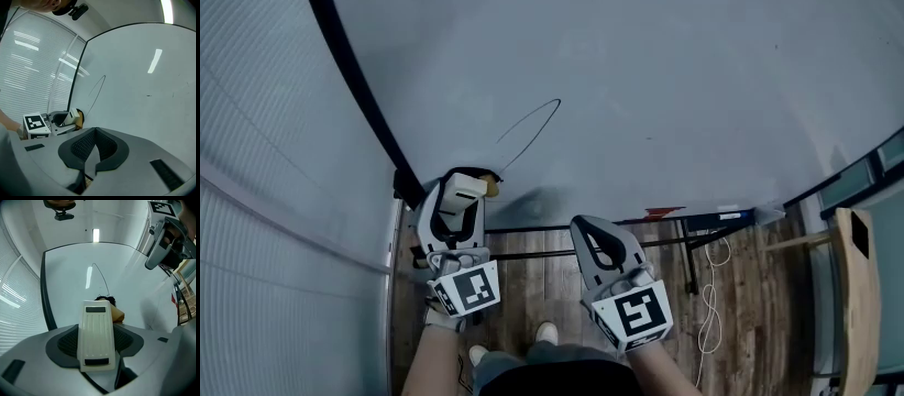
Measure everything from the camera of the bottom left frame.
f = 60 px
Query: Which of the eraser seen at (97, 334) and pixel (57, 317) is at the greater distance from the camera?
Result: Pixel (57, 317) lies farther out.
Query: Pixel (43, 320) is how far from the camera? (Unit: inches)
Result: Pixel (43, 320) sits about 3.7 inches away.
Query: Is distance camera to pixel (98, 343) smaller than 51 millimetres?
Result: No
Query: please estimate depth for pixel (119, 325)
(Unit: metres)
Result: Looks like 0.081 metres.
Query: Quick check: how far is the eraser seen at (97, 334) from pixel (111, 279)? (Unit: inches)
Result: Looks like 6.5 inches.
